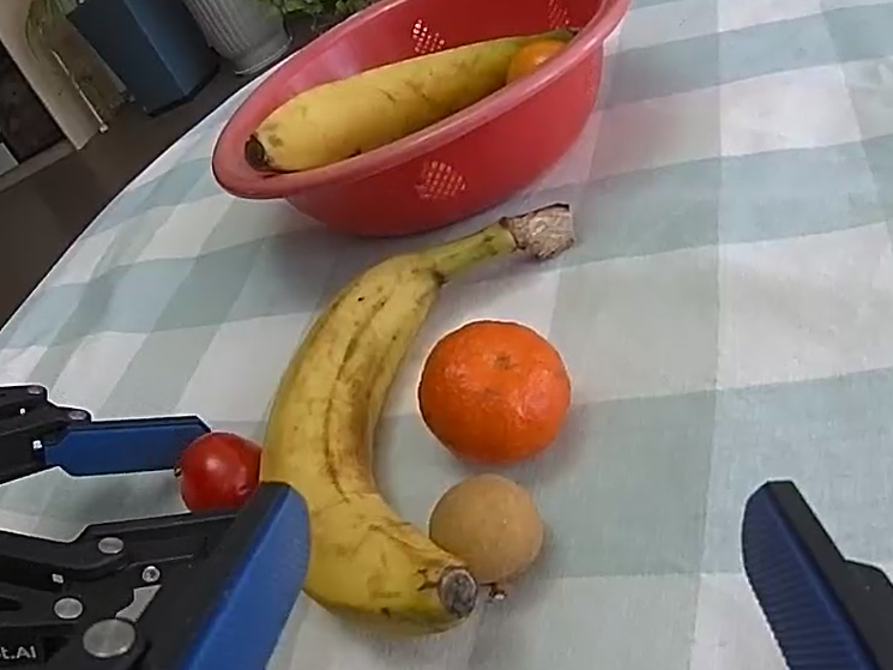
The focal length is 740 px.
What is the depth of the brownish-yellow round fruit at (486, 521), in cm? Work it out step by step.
True size: about 2.6 cm
Opposite edges: (449, 489), (532, 562)
Apparent size = sqrt((532 - 449)^2 + (562 - 489)^2) = 111 px
Distance = focal length * true size / apparent size = 740 * 2.6 / 111 = 17.3 cm
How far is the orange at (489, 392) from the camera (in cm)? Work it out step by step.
True size: about 4.0 cm
Opposite edges: (418, 392), (571, 392)
Apparent size = 571 - 418 = 153 px
Distance = focal length * true size / apparent size = 740 * 4.0 / 153 = 19.3 cm
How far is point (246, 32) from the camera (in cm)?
219.5
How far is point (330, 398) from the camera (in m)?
0.209
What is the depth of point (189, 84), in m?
2.394
